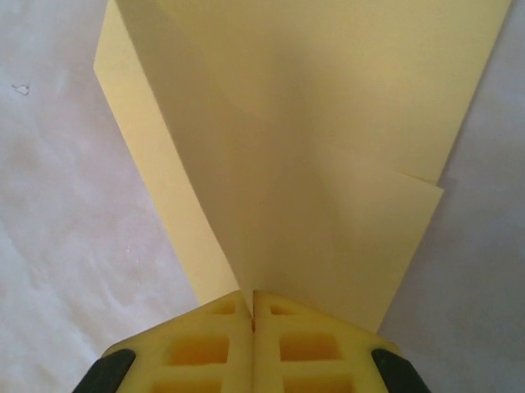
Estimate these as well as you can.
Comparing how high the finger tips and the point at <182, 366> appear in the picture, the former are higher.
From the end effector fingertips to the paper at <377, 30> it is 7.2 cm.
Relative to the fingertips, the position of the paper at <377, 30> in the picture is higher.
